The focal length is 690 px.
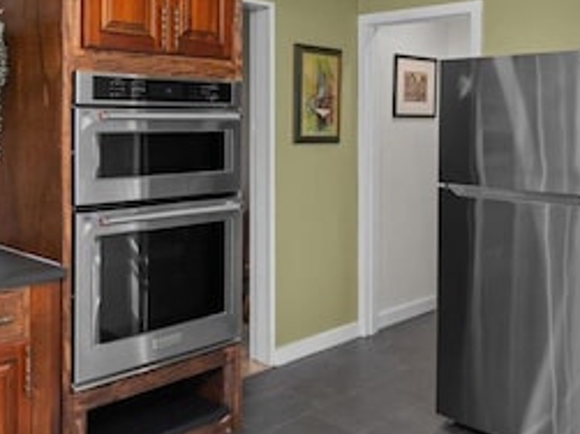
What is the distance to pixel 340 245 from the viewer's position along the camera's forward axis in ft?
15.4

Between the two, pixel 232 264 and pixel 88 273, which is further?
pixel 232 264

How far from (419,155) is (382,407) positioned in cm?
234

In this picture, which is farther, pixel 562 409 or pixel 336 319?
pixel 336 319

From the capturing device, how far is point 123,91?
98.8 inches

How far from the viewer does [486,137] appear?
320 centimetres

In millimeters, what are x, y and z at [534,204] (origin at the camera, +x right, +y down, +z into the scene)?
(1054, -71, 3089)

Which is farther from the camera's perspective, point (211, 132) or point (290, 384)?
point (290, 384)

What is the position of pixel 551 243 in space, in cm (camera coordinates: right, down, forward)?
(111, 10, 307)

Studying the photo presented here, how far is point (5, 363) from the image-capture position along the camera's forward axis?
233 centimetres

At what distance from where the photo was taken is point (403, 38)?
527cm

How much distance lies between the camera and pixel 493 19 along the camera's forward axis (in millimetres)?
3980

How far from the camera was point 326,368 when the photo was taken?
4.31m

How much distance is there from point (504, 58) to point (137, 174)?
1.71 meters

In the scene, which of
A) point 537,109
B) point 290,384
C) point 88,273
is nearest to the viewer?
point 88,273

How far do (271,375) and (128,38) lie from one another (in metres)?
2.35

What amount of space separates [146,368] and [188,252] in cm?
47

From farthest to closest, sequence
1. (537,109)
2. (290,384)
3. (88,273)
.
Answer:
(290,384) > (537,109) > (88,273)

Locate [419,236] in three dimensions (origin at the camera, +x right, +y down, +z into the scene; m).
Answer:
(1.01, 0.13, 5.60)

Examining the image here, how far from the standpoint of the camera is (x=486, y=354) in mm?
3371

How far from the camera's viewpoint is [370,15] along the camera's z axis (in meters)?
4.55

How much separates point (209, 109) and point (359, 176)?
2105 millimetres

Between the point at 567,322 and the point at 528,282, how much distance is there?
217 mm
